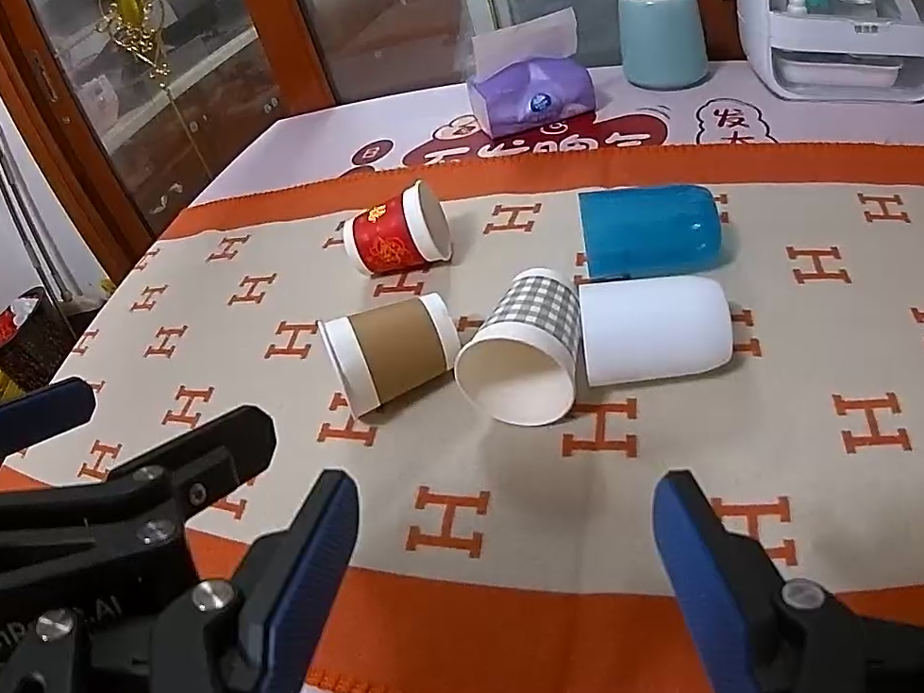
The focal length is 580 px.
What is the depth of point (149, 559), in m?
0.084
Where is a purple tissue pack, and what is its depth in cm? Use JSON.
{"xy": [531, 94], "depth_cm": 62.9}
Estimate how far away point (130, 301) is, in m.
0.600
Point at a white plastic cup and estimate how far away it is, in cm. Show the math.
Location: (668, 324)
Edges: (652, 278), (661, 378)
Span in the image = √((661 − 652)² + (378 − 278)²) = 100 px
Real span ≈ 6.1 cm
Distance = focal length × real span ÷ span in the image = 580 × 6.1 ÷ 100 = 35.4 cm
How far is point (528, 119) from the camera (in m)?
0.640
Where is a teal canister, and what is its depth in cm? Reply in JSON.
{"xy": [663, 47], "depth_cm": 62.9}
